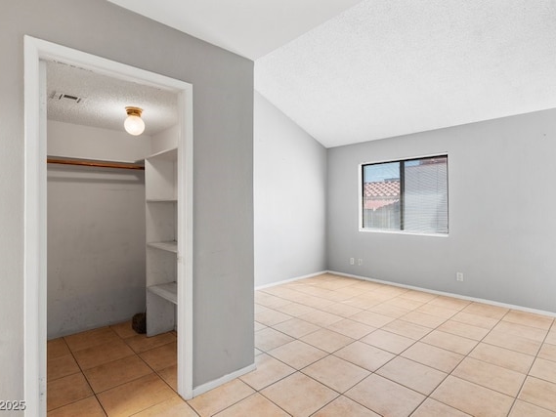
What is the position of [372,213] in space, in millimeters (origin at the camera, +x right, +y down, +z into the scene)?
(1695, 89, 5444)

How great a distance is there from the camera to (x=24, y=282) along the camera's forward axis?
1474 millimetres

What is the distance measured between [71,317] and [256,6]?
3305 millimetres

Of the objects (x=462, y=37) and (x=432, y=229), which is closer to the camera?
(x=462, y=37)

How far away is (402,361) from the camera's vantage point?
2556 mm

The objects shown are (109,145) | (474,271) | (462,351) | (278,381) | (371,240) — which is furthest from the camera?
(371,240)

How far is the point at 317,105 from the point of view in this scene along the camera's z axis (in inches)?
182

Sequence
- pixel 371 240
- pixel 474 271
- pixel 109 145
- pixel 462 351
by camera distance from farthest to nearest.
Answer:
pixel 371 240
pixel 474 271
pixel 109 145
pixel 462 351

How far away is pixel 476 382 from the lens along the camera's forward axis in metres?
2.24

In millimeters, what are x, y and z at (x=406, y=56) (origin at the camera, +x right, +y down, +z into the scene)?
(1336, -1587, 3176)

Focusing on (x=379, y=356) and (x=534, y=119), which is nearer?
(x=379, y=356)

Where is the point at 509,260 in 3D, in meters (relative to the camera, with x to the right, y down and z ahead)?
(2.95, 0.66, 3.85)

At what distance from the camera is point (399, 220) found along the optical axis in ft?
16.6

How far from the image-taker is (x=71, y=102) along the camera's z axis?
2579mm

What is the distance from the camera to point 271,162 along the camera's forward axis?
198 inches

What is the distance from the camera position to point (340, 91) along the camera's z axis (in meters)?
4.09

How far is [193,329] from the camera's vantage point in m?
2.10

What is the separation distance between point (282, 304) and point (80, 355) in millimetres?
2298

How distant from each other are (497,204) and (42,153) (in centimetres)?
469

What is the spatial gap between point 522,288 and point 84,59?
492cm

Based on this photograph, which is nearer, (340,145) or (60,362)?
(60,362)

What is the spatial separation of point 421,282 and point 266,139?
10.8 feet

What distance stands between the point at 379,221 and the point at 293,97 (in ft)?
8.39
